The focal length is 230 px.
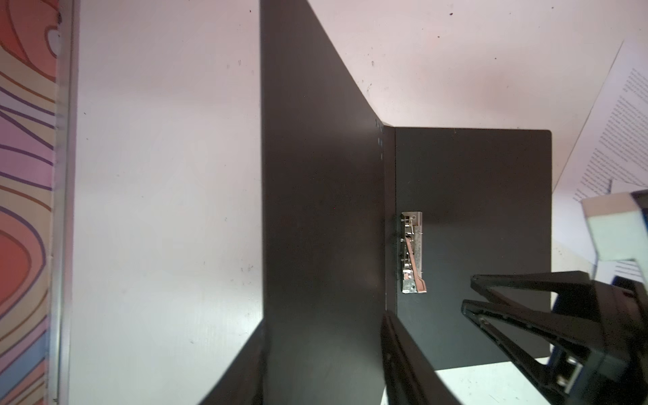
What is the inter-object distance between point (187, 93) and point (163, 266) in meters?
0.189

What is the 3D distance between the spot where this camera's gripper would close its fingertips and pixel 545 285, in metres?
0.204

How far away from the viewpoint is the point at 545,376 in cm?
16.2

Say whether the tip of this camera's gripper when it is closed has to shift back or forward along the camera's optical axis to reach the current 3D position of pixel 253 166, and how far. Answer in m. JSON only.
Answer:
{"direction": "forward", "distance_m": 0.178}

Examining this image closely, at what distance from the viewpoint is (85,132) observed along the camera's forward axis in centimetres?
25.0

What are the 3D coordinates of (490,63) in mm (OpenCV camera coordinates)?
(224, -173, 308)

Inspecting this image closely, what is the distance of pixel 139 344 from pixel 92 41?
32.2 cm

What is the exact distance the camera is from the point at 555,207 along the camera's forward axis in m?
0.325

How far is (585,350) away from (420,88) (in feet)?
0.901

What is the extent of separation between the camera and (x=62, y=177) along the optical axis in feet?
0.823

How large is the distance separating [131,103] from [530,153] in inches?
20.17

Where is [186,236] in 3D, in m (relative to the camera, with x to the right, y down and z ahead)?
(-0.162, 0.041, 0.264)

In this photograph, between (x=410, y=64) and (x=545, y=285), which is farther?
(x=410, y=64)

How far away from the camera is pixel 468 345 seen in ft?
1.017

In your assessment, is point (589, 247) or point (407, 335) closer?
point (407, 335)

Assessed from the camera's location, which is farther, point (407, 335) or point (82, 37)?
point (82, 37)

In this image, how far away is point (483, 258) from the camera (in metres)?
0.310

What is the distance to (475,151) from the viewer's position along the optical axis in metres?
0.306

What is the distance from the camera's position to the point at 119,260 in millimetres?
256

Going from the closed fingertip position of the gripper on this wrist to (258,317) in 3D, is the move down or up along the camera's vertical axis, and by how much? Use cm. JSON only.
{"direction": "down", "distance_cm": 8.4}

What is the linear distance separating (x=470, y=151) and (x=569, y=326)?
0.212 meters

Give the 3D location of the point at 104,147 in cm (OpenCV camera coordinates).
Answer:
(-24.7, -5.4, 25.2)

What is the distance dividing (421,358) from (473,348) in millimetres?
332

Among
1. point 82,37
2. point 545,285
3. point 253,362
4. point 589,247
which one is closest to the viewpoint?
point 253,362

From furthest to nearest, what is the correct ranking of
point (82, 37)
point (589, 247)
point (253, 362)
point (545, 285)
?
point (589, 247)
point (82, 37)
point (545, 285)
point (253, 362)

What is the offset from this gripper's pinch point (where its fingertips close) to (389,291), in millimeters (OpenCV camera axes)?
(84, 61, 200)

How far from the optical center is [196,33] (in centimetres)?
26.1
